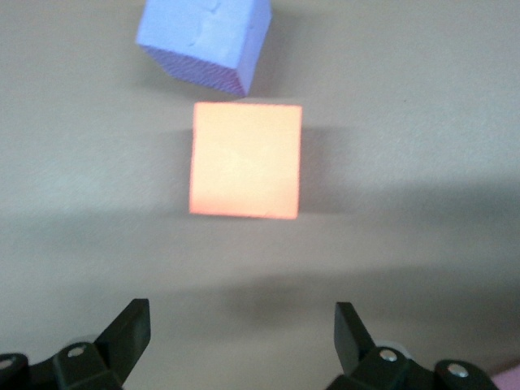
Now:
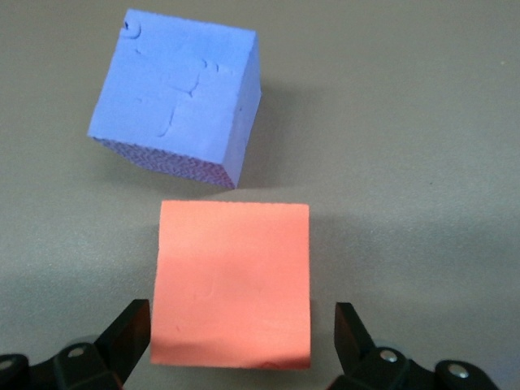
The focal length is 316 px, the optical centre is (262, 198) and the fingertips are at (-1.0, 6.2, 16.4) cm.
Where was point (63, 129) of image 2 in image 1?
[107, 41]
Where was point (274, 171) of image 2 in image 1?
[278, 85]
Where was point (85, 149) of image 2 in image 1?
[126, 58]
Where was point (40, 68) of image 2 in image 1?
out of view
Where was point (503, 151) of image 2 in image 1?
[470, 76]
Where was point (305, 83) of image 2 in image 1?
[308, 8]
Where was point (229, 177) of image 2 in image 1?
[241, 84]
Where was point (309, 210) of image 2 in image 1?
[302, 111]
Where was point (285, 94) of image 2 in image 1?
[291, 18]
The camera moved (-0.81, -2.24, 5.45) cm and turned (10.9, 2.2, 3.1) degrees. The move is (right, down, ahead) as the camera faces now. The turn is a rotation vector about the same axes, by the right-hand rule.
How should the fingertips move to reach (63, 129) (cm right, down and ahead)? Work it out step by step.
Match in image 1: (107, 41)
Lens distortion: small
Corrected for the turn = (107, 41) rotated by (-10.9, -2.2, -3.1) degrees = (97, 116)
Parallax in x = 97 - 63 = 34 px
Pixels from centre = 97 - 262 = -165 px
Depth = (focal length · move right - pixels from centre · move ahead) / parallax = (316 · (-0.81) - (-165) · 5.45) / 34 = (-255.96 - (-899.25)) / 34 = 643.29 / 34 = 18.9 cm
Right of the camera = (x - centre x) · depth / focal length = (63 - 262) · 18.9 / 316 = -11.9 cm
Down from the camera = (y - centre y) · depth / focal length = (129 - 198) · 18.9 / 316 = -4.1 cm
Offset = (right, down, depth) - fingertips = (-11.9, -4.1, 18.9) - (-1.0, 6.2, 16.4) = (-10.9, -10.3, 2.5) cm
Would closing now pinch that exact spot? no
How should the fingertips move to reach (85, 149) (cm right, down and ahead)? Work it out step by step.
Match in image 1: (126, 58)
Lens distortion: small
Corrected for the turn = (126, 58) rotated by (-10.9, -2.2, -3.1) degrees = (115, 131)
Parallax in x = 115 - 85 = 30 px
Pixels from centre = 115 - 262 = -147 px
Depth = (focal length · move right - pixels from centre · move ahead) / parallax = (316 · (-0.81) - (-147) · 5.45) / 30 = (-255.96 - (-801.15)) / 30 = 545.19 / 30 = 18.2 cm
Right of the camera = (x - centre x) · depth / focal length = (85 - 262) · 18.2 / 316 = -10.2 cm
Down from the camera = (y - centre y) · depth / focal length = (149 - 198) · 18.2 / 316 = -2.8 cm
Offset = (right, down, depth) - fingertips = (-10.2, -2.8, 18.2) - (-1.0, 6.2, 16.4) = (-9.2, -9.0, 1.8) cm
Would closing now pinch that exact spot? no
